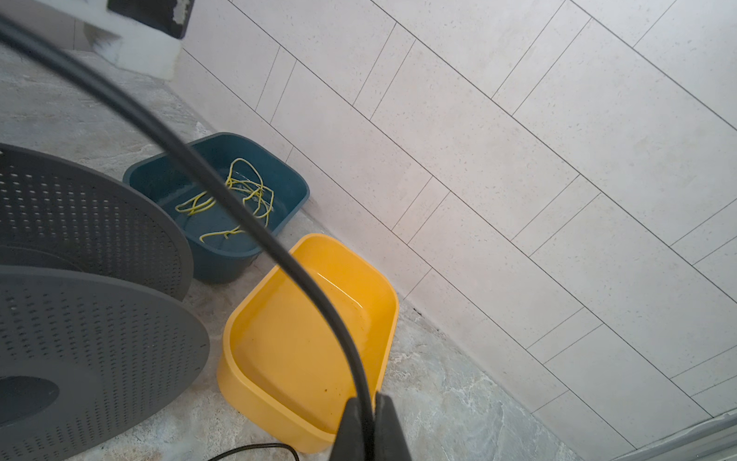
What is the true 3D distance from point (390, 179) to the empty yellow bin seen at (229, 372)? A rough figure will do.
About 38 centimetres.
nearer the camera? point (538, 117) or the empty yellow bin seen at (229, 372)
The empty yellow bin seen at (229, 372).
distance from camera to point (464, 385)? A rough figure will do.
About 51 centimetres.
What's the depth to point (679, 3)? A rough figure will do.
About 36 centimetres.
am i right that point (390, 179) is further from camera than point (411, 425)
Yes.
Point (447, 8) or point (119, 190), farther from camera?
Point (447, 8).
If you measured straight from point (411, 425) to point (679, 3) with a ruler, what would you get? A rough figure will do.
About 56 centimetres.
